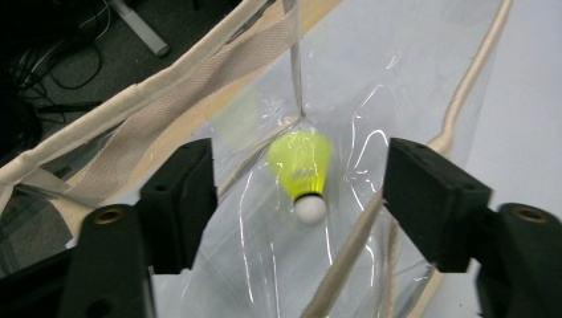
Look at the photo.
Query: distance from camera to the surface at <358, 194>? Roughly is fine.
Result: 12 inches
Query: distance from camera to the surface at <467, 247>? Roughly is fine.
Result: 3 inches
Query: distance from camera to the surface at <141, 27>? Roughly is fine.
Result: 54 inches
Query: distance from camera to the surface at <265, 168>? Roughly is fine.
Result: 13 inches
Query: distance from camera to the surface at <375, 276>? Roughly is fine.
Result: 11 inches
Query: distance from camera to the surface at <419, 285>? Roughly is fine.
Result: 10 inches
